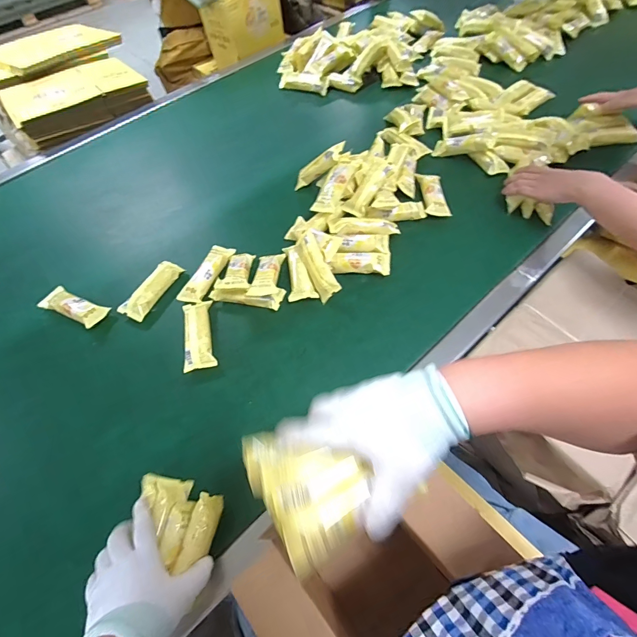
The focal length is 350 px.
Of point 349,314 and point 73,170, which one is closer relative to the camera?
point 349,314

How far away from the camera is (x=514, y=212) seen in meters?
0.733

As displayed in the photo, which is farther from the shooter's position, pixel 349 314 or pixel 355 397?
pixel 349 314

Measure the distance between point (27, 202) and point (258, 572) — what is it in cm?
83.9

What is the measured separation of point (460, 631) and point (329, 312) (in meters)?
0.445

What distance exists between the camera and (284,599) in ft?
1.204

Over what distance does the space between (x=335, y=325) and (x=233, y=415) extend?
0.734ft

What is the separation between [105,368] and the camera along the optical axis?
1.932ft

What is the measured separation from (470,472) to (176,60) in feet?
4.758

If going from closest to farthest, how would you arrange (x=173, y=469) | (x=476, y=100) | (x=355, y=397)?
1. (x=355, y=397)
2. (x=173, y=469)
3. (x=476, y=100)

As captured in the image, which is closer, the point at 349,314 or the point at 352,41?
the point at 349,314

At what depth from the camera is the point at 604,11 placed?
3.686ft

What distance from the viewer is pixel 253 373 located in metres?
0.573

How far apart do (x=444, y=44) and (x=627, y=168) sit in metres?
0.627

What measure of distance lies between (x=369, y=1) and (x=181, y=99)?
792 mm

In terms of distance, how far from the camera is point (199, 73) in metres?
1.245

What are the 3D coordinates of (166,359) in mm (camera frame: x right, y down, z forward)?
(-254, 70, 581)

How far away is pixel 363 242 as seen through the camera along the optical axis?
0.671m

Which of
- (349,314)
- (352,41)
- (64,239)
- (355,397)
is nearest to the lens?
(355,397)

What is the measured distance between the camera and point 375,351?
59.9 cm

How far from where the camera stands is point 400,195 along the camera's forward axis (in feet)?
2.489

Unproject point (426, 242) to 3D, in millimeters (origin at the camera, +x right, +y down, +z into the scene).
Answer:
(209, -146, 694)

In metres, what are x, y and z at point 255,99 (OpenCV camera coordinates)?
(-0.176, -0.606, 0.998)
